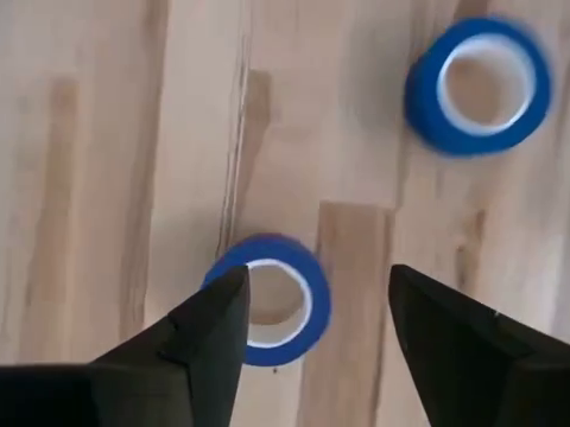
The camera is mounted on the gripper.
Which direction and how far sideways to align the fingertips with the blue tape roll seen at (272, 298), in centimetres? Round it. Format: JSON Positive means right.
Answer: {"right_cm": -2}
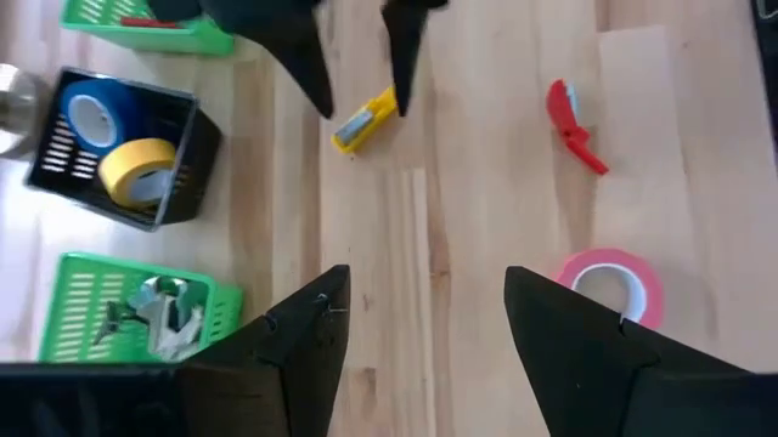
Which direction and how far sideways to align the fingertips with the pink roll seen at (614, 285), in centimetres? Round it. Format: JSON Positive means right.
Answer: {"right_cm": 14}
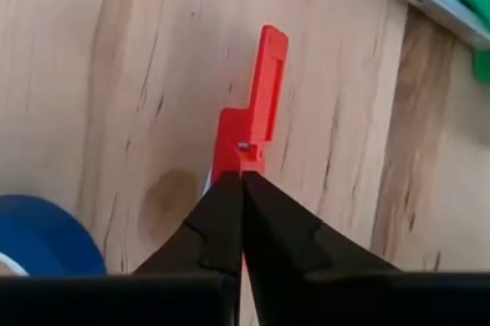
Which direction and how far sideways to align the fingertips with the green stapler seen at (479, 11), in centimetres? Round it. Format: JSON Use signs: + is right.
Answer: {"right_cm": 7}
